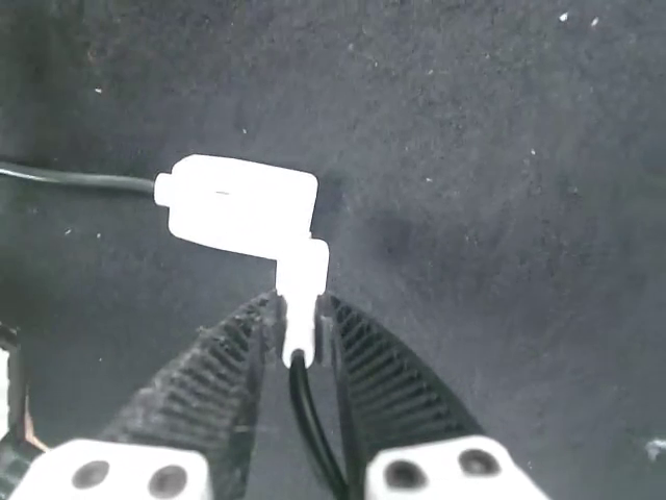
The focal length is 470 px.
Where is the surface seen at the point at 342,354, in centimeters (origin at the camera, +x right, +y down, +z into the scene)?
(0.4, 2.5, 10.5)

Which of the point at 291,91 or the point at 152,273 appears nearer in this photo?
the point at 291,91

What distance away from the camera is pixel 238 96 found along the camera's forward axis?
0.16m

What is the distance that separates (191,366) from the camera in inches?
3.92

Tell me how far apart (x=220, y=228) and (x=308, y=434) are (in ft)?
0.24

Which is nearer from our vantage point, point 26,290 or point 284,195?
point 284,195

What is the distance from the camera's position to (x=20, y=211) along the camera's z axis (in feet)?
0.60

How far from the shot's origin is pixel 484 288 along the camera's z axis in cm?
18.8

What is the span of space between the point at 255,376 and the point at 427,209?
9.9cm

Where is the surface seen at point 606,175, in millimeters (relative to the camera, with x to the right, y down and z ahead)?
(100, -24, 169)

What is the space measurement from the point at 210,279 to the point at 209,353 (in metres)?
0.09

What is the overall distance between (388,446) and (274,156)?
0.382ft

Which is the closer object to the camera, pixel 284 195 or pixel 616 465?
pixel 284 195

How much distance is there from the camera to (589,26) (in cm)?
15.2

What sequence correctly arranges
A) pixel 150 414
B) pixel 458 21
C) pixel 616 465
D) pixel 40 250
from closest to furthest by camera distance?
1. pixel 150 414
2. pixel 458 21
3. pixel 40 250
4. pixel 616 465

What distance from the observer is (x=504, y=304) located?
190mm

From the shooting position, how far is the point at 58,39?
0.16m

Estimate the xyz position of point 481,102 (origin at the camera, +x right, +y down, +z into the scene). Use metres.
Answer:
(0.053, -0.048, 0.162)

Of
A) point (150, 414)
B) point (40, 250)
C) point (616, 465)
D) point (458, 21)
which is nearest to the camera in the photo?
point (150, 414)

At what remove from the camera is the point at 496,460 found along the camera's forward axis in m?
0.08

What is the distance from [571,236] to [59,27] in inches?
7.67

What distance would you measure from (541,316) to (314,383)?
9.9 cm

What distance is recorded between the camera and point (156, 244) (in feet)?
0.61
